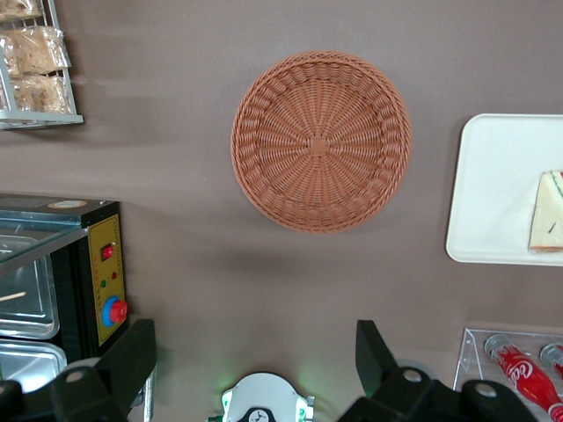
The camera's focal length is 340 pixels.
In this picture, how far from the camera is the cream tray at column 493, row 185?
[a] 30.6 cm
[b] 60.2 cm
Answer: [b]
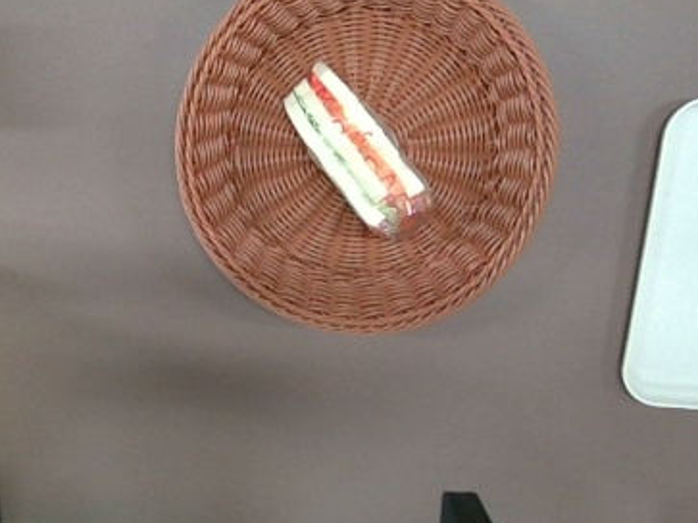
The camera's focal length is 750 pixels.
In this picture, how far from the camera is the sandwich at column 356, row 149?
[a] 24.6 cm
[b] 53.6 cm
Answer: [b]
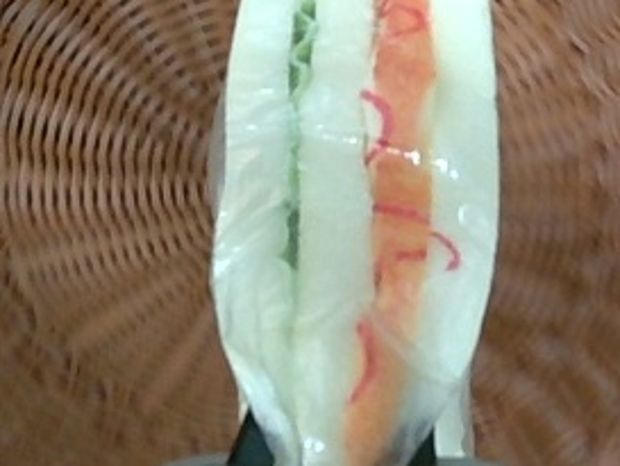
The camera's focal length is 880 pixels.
In this picture, how far from the camera is the sandwich at column 364, row 239?
[a] 32.7 cm
[b] 13.9 cm
[c] 9.1 cm
[d] 21.3 cm
Answer: [b]
